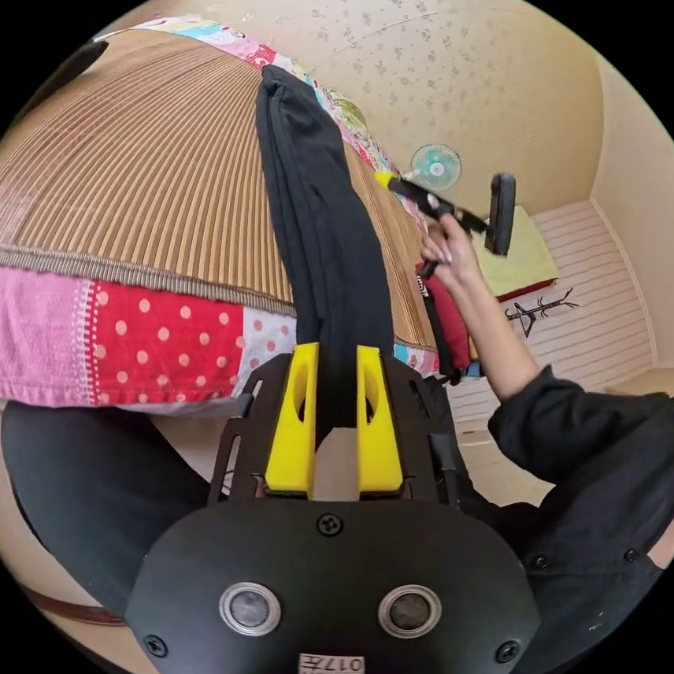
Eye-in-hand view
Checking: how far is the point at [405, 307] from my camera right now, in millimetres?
558 mm
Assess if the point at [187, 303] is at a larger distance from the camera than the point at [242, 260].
no
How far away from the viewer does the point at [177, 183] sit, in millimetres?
156 mm
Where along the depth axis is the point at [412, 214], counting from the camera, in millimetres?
1286 mm
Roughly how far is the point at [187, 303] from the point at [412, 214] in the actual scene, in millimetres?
1499 mm
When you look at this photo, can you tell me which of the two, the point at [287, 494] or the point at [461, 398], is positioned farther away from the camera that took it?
the point at [461, 398]
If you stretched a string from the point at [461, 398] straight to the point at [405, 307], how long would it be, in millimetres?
3064 mm
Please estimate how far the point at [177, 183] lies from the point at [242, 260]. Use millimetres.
110 mm
